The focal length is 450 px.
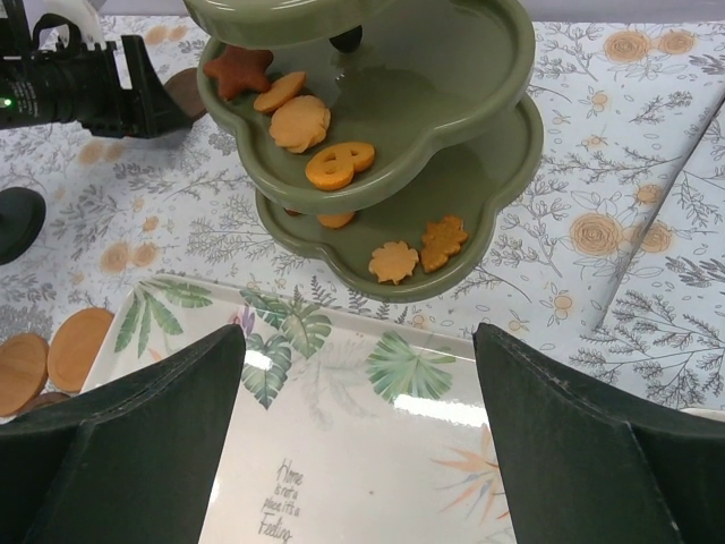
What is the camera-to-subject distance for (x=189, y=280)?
1.441ft

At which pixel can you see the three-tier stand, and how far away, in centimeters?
(452, 68), 29.7 centimeters

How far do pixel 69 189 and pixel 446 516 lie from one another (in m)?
0.584

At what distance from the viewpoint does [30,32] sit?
14.91 inches

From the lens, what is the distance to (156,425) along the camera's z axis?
87 millimetres

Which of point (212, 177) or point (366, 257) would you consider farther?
point (212, 177)

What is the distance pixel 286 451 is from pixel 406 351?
0.421 ft

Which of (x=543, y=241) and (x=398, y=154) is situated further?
(x=543, y=241)

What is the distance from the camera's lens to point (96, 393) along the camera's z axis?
8.8 cm

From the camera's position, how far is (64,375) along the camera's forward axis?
45.8cm

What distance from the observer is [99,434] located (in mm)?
69

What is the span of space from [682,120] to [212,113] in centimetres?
39.1

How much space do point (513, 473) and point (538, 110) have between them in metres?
0.375

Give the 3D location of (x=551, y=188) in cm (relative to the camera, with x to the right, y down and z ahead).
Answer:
(16.6, -7.8, 39.1)

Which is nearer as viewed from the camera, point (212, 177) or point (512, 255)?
point (512, 255)

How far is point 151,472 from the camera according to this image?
0.279ft

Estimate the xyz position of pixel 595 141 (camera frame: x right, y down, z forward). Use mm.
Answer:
(208, -122, 396)

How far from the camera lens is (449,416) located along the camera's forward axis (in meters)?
0.342
